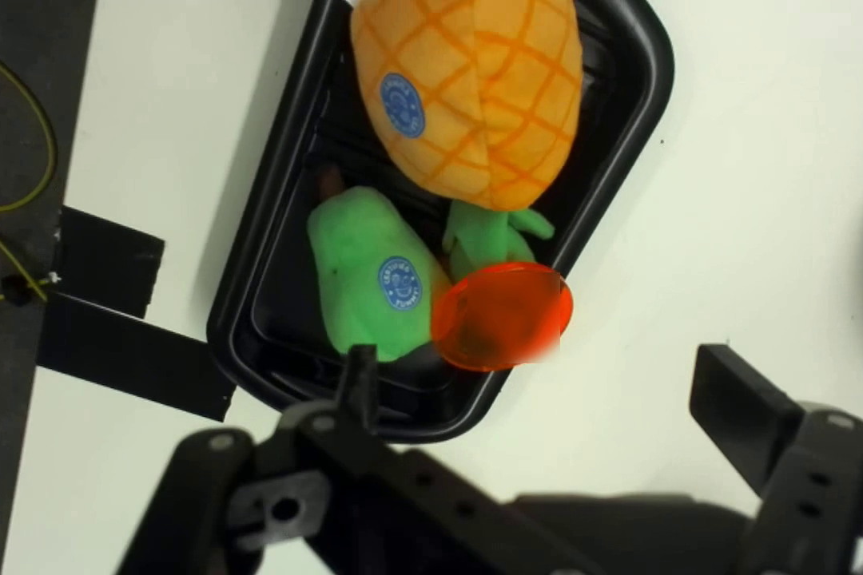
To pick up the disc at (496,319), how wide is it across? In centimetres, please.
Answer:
7.0
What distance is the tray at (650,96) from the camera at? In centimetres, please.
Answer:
25.2
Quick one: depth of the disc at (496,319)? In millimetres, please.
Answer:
267
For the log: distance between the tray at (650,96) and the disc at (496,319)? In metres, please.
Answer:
0.117
